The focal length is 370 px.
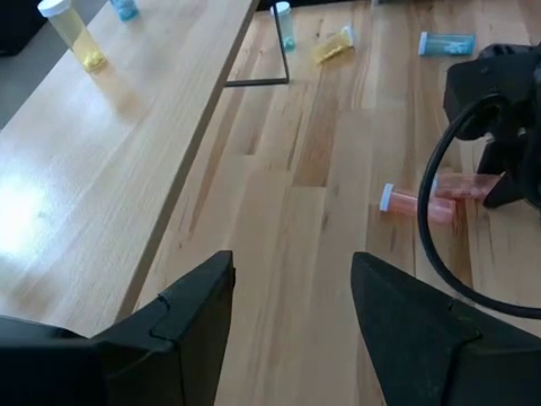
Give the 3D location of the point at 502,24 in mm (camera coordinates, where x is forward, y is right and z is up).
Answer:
(473, 299, 231)

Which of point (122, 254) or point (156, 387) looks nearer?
point (156, 387)

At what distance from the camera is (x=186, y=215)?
1.327ft

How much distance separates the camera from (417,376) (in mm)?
72

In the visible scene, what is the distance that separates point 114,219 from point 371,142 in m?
0.287

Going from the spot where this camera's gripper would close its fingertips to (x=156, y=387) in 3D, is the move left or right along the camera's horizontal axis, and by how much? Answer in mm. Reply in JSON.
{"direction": "left", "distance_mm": 23}

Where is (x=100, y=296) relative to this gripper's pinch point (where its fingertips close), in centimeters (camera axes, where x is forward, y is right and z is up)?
(8.7, -10.1, -3.1)

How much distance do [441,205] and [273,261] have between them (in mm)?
166

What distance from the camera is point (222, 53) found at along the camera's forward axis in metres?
0.307

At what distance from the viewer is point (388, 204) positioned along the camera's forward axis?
1.141 ft

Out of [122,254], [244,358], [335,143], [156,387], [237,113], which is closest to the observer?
[156,387]

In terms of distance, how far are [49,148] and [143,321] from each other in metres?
0.278

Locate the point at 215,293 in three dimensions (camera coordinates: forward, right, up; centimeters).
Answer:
(7.8, -1.2, -1.9)

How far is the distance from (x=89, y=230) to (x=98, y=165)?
0.057 meters

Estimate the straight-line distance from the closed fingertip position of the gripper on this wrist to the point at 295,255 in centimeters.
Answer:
24.1

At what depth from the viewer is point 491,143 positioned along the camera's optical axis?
1.024 ft

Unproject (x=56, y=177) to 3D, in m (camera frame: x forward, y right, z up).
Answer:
(0.263, -0.156, 0.019)

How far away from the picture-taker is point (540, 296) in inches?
11.07

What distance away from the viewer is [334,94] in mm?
467

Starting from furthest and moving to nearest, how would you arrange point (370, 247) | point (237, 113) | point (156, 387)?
point (237, 113), point (370, 247), point (156, 387)

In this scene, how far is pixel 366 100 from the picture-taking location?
0.447 m

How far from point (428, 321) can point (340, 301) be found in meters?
0.255

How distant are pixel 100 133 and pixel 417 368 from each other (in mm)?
278

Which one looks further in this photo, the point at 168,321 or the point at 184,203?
the point at 184,203

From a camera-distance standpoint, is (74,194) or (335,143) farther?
(335,143)

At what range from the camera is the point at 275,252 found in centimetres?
35.5

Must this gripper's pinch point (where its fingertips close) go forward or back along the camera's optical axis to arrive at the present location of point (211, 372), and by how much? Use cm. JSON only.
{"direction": "back", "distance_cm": 3.2}
